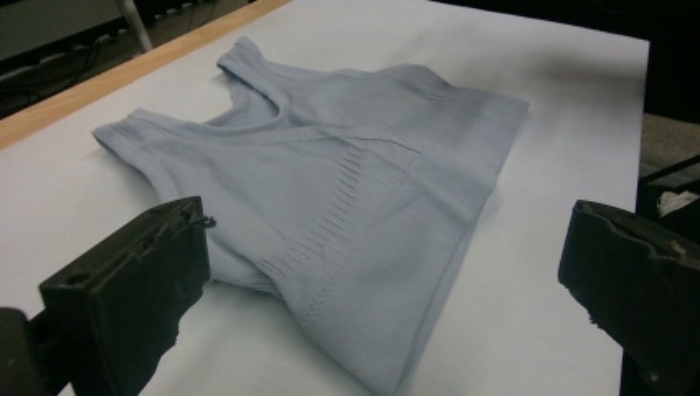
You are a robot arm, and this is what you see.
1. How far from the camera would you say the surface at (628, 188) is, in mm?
280 millimetres
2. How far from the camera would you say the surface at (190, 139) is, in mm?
284 millimetres
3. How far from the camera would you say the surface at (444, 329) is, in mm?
208 millimetres
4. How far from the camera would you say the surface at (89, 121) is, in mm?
361 millimetres
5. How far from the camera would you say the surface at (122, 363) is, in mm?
60 millimetres
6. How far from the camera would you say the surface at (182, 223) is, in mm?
76 millimetres
